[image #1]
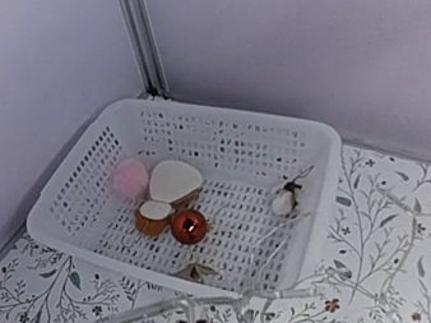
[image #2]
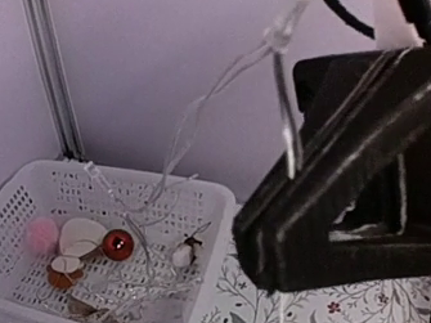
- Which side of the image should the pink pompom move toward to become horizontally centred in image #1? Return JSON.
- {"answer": "right"}
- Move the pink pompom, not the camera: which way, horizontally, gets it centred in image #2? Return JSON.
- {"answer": "right"}
